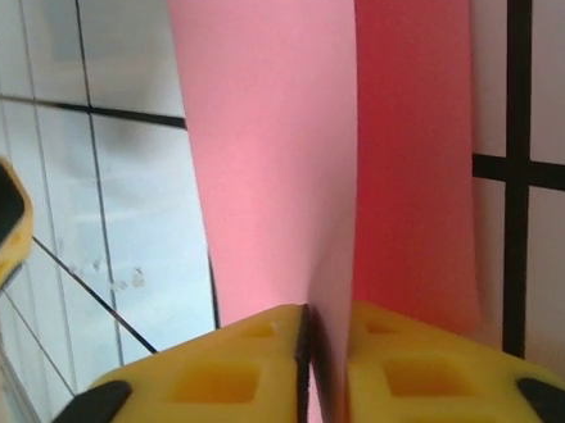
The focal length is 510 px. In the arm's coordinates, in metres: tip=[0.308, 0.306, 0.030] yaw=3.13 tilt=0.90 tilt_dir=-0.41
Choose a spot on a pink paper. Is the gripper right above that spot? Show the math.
Pink paper: at (415, 260)
Going straight down, the gripper lands at: (365, 308)
Offset right in the image ~ 0.010 m
Offset up in the image ~ 0.011 m
Image right, in the arm's axes = (cos(yaw), sin(yaw)) = (cos(3.13), sin(3.13)) = (-1.000, 0.012)
Image up, in the arm's axes = (-sin(yaw), cos(yaw)) = (-0.012, -1.000)
Move = offset right * image right + offset up * image up = 0.010 * (-1.000, 0.012) + 0.011 * (-0.012, -1.000) = (-0.010, -0.011) m
Target = tip + move = (0.308, 0.306) + (-0.010, -0.011) = (0.298, 0.295) m
Distance to move = sqrt((-0.010)**2 + (-0.011)**2) = 0.015 m
Lined up (within 0.02 m)? 0.015 < 0.02, so yes
